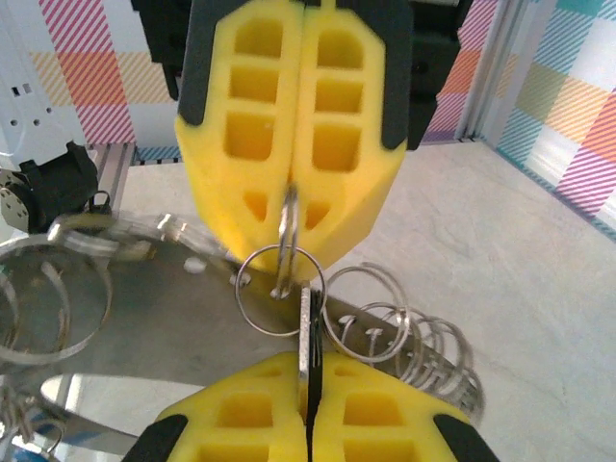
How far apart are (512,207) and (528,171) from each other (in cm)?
17.6

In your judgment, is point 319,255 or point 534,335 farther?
point 534,335

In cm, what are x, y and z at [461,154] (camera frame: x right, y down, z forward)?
(31.5, -15.5, 75.1)

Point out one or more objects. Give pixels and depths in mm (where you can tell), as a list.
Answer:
- flat silver band (143, 321)
- round ring (252, 301)
- key (307, 333): 75 mm

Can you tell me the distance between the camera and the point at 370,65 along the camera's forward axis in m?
0.084

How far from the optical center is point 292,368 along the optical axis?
0.082 meters

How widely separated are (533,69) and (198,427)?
0.857 m

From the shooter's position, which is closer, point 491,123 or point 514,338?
point 514,338

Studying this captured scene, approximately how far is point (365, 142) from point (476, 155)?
75.9cm

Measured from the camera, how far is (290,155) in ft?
0.260

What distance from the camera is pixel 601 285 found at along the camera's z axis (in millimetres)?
482

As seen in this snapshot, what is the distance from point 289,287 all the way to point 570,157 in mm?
749

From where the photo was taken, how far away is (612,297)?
0.466 metres

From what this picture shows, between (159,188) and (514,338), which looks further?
(159,188)

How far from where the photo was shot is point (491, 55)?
0.768 meters

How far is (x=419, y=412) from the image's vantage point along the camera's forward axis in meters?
0.063

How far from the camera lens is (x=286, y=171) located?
0.258ft

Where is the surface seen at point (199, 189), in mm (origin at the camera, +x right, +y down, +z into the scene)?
(-23, -9, 82)
